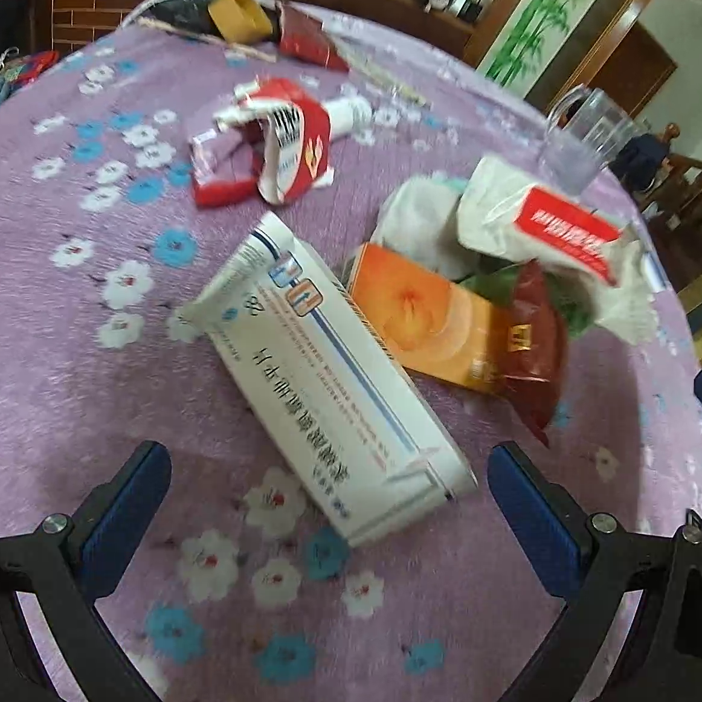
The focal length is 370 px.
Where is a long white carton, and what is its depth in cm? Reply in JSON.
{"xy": [328, 383], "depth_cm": 13.2}
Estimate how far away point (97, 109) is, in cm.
19.4
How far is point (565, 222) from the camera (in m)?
0.152
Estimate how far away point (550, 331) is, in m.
0.141
